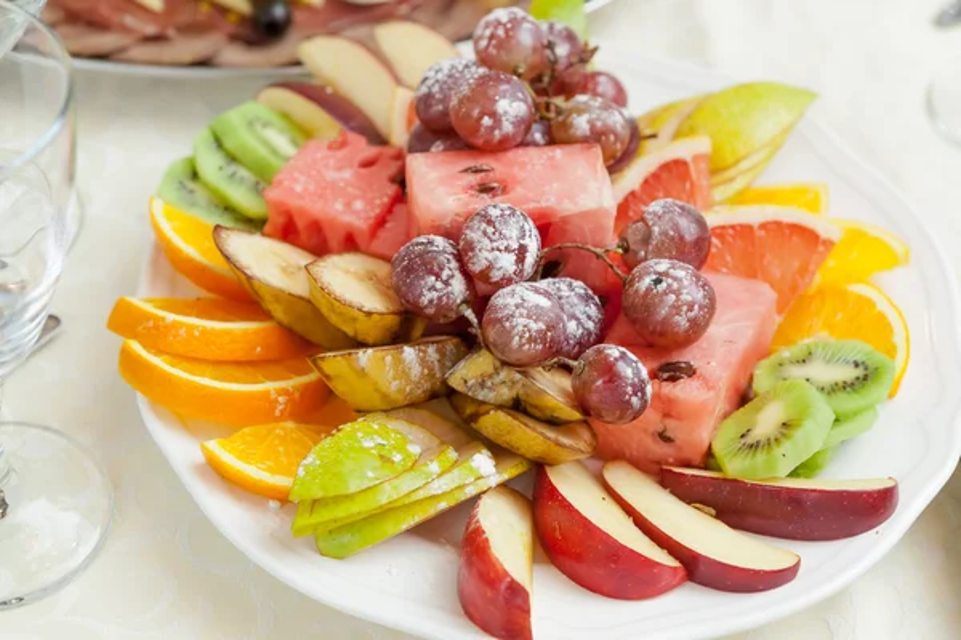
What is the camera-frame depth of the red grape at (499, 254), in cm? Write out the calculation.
Opposite edges: (492, 203), (492, 294)
True size across the line of sight ≈ 2.9 cm
Size in pixels = 294 - 203 = 91 px
Focal length ≈ 1970 px
Depth = focal length * true size / size in pixels = 1970 * 2.9 / 91 = 62.8 cm
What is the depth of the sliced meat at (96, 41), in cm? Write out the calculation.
Opposite edges: (54, 27), (134, 43)
True size across the line of sight ≈ 3.2 cm
Size in pixels = sqrt((134 - 54)^2 + (43 - 27)^2) = 82 px
Depth = focal length * true size / size in pixels = 1970 * 3.2 / 82 = 76.9 cm
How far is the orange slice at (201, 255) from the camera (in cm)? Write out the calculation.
Opposite edges: (152, 197), (253, 300)
True size across the line of sight ≈ 4.9 cm
Size in pixels = sqrt((253 - 152)^2 + (300 - 197)^2) = 144 px
Depth = focal length * true size / size in pixels = 1970 * 4.9 / 144 = 67.0 cm
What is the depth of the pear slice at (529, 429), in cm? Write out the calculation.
Opposite edges: (456, 412), (595, 443)
True size across the line of sight ≈ 4.4 cm
Size in pixels = sqrt((595 - 456)^2 + (443 - 412)^2) = 142 px
Depth = focal length * true size / size in pixels = 1970 * 4.4 / 142 = 61.0 cm
